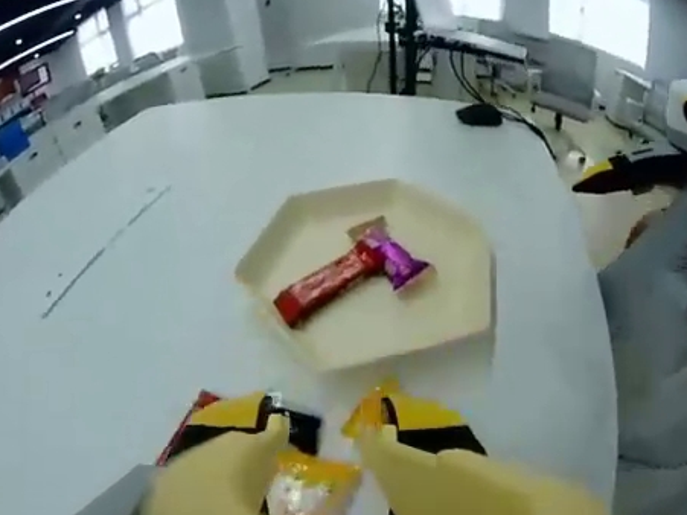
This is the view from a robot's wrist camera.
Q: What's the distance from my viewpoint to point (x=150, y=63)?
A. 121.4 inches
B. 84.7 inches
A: A.
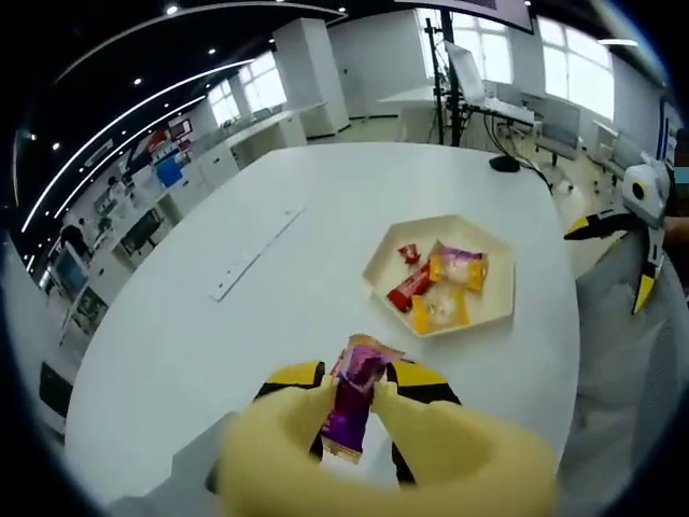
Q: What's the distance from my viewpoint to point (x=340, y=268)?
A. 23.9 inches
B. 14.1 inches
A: B.
